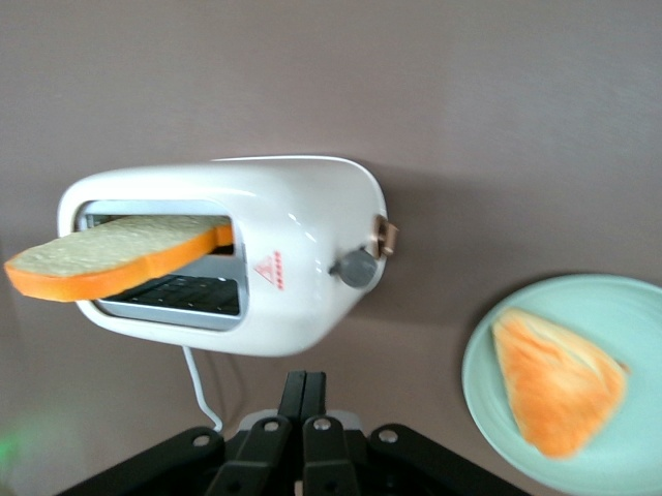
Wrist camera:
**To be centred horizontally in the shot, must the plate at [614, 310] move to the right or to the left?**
left

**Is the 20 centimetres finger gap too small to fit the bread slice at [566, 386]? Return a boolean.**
false

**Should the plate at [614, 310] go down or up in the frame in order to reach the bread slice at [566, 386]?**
down

